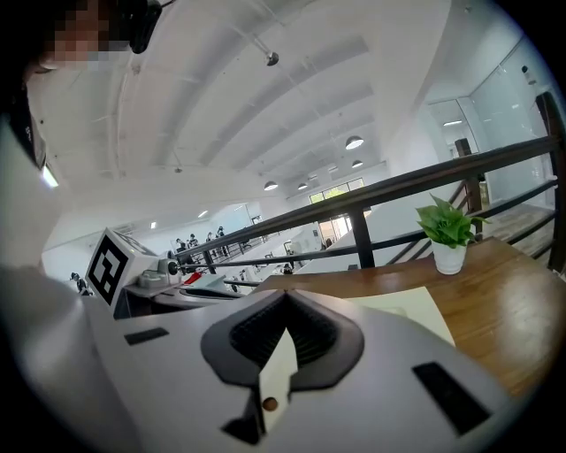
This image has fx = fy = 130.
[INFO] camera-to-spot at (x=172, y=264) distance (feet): 0.4
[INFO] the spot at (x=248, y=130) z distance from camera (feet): 10.1
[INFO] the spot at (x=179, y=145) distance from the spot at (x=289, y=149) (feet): 11.2
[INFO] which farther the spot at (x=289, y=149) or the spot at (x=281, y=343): spot at (x=289, y=149)
